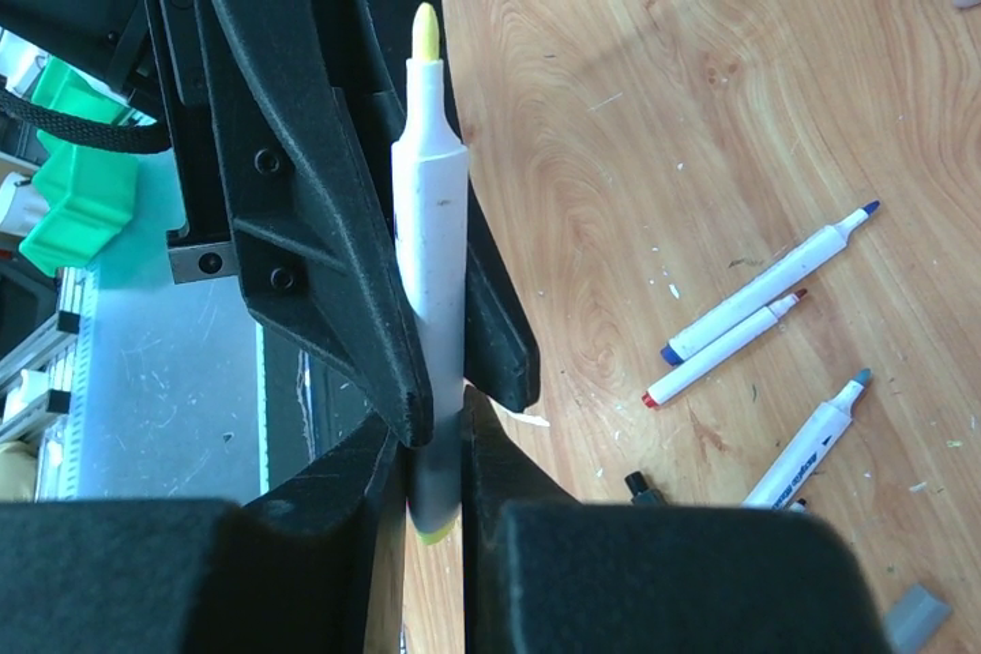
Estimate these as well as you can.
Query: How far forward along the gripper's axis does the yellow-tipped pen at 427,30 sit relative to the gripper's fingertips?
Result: 1.1 centimeters ahead.
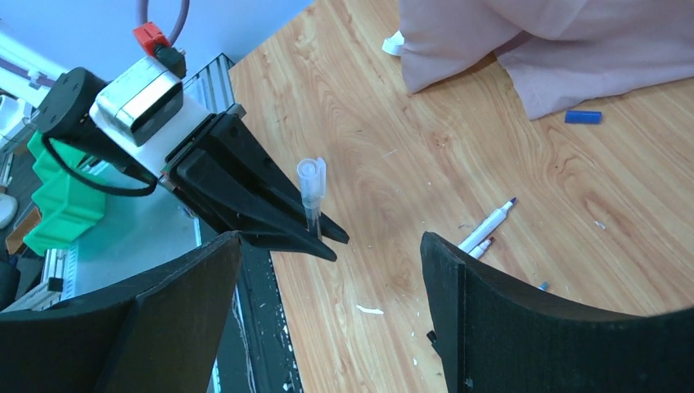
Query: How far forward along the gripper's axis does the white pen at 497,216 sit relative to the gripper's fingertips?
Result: 13.2 centimeters ahead.
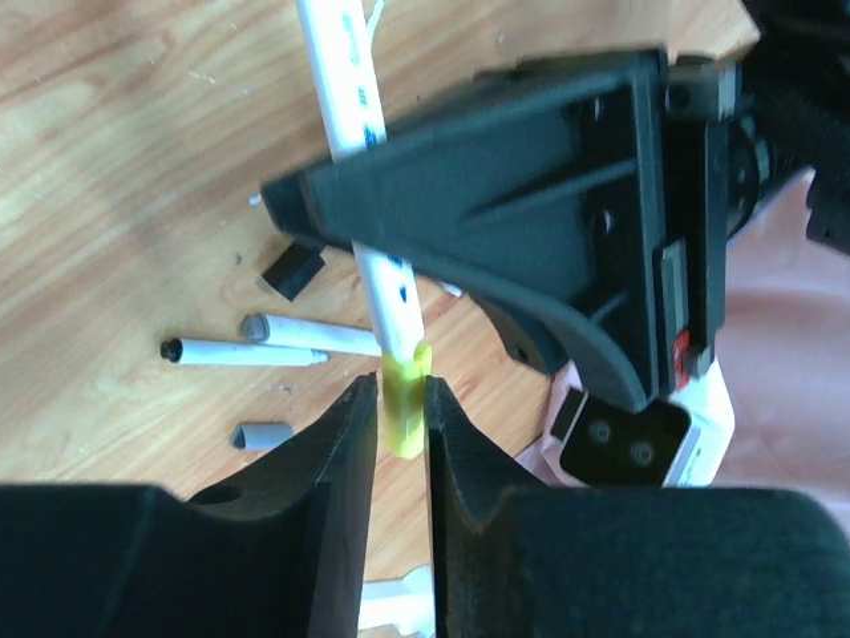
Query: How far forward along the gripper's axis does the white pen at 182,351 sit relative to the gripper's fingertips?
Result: 5.1 centimeters ahead.
